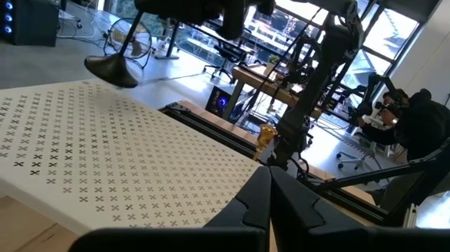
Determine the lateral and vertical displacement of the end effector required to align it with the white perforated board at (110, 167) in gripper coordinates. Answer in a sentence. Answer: The in-plane displacement from the gripper axis to the white perforated board at (110, 167) amounts to 153 mm to the left and 62 mm down.
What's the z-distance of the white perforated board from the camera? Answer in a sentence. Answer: The distance from the camera to the white perforated board is 256 mm.
